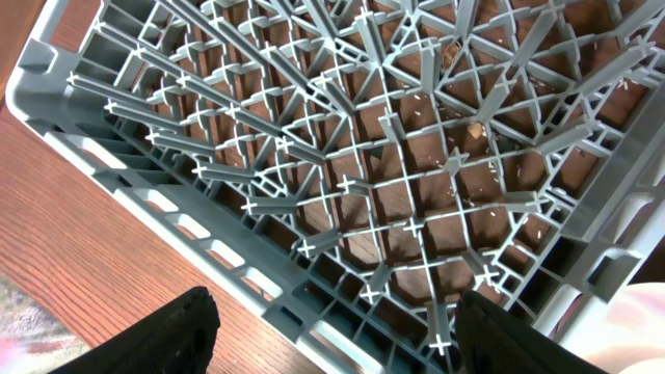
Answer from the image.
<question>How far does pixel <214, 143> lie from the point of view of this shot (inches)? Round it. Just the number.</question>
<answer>14</answer>
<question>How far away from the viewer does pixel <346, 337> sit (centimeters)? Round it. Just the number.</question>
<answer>26</answer>
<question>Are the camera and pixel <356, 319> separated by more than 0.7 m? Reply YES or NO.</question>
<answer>NO</answer>
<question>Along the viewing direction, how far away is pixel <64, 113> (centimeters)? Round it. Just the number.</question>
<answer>34</answer>
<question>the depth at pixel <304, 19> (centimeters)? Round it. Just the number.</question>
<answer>34</answer>
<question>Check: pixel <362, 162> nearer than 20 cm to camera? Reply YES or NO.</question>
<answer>NO</answer>
